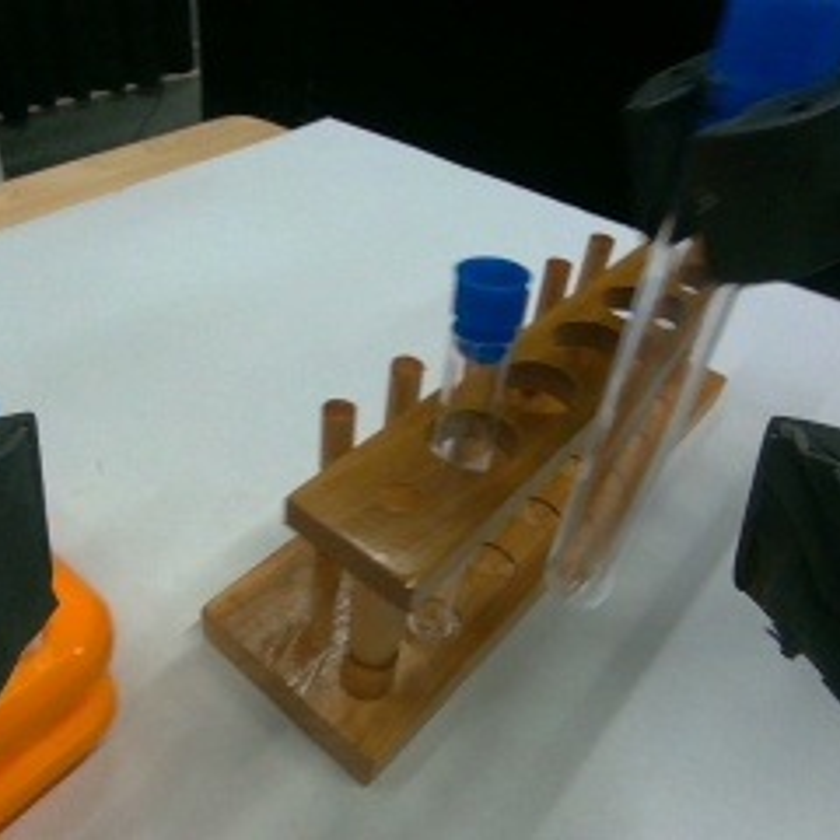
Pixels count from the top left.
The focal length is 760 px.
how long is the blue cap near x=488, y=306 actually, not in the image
0.023 m.

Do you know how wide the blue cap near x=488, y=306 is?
0.015 m.

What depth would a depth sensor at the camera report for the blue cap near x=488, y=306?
0.160 m.

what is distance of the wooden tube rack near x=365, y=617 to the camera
0.185 m.

